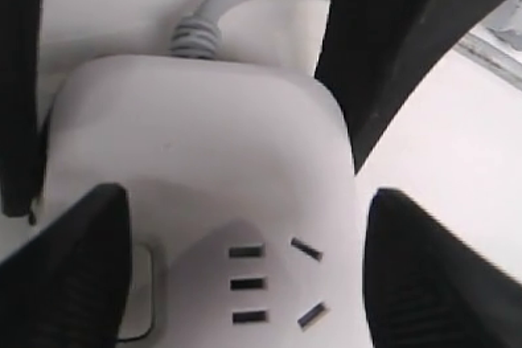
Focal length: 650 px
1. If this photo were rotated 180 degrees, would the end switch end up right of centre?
Yes.
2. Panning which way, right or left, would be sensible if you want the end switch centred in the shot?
Left.
